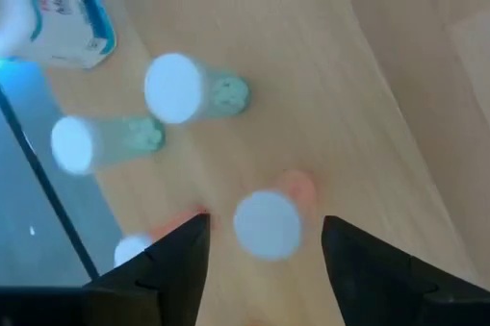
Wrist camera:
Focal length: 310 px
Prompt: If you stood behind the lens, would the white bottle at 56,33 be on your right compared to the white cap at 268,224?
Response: no

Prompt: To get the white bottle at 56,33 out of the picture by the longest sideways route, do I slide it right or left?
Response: right

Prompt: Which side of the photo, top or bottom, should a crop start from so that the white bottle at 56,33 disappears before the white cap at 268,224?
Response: top

